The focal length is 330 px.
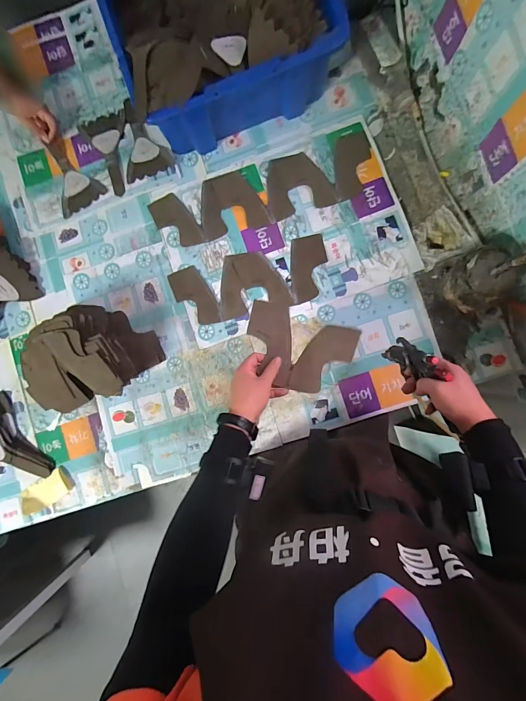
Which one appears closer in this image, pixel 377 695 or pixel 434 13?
pixel 377 695

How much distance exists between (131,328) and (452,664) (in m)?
0.722

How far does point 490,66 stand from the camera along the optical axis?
0.553m

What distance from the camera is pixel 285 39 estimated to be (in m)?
0.607

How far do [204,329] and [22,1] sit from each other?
180.6cm

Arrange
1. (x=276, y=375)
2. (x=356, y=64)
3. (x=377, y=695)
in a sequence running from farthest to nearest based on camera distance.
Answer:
1. (x=356, y=64)
2. (x=276, y=375)
3. (x=377, y=695)

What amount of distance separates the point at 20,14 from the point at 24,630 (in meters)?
2.455

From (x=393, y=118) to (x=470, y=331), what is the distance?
507mm

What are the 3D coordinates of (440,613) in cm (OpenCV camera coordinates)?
(12.7, 18.7, 23.3)

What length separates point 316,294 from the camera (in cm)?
72.2

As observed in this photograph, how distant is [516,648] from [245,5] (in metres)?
0.977

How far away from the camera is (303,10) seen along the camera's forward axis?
1.978 feet

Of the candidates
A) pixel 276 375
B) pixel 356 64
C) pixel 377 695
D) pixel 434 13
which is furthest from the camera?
pixel 356 64

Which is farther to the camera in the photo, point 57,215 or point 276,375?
point 57,215

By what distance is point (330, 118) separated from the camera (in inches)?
29.44

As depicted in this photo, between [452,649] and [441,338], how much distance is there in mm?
601

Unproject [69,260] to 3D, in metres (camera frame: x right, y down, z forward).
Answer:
(-0.467, -0.217, 0.786)

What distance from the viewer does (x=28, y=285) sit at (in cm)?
78.0

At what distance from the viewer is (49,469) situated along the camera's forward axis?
76.5cm

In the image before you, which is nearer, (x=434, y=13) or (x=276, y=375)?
(x=276, y=375)

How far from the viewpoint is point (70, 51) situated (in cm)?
83.7

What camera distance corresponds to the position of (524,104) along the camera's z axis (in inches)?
20.22

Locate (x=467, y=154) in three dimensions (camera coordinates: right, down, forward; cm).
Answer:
(41.1, -39.5, 65.6)
